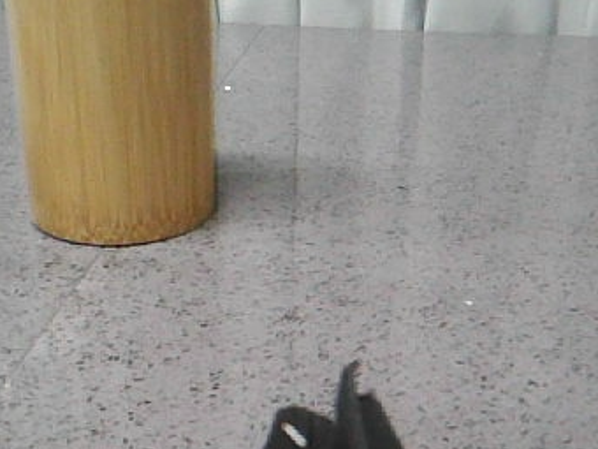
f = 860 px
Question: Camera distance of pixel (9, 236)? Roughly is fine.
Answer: 37 cm.

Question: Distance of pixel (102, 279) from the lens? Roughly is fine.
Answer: 34 cm.

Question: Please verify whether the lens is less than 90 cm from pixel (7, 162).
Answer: Yes.

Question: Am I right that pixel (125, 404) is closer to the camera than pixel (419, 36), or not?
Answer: Yes.

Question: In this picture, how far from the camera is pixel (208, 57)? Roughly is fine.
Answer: 36 cm.

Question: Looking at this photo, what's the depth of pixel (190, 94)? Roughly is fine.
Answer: 35 cm.

